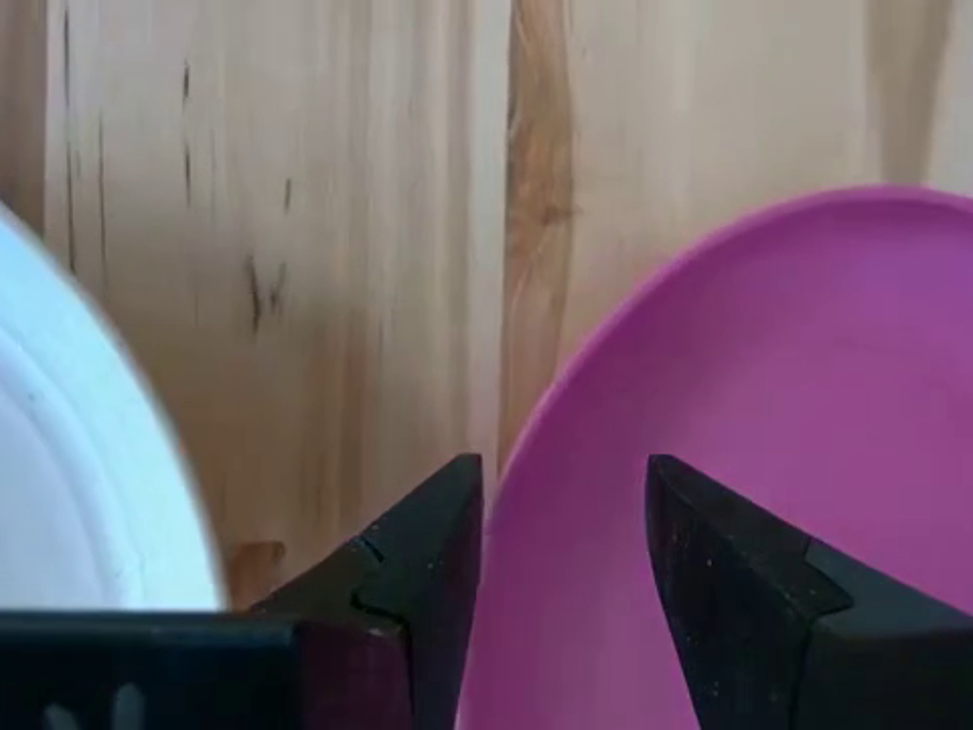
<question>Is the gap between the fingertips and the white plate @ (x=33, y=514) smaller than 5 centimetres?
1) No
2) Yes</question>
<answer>1)</answer>
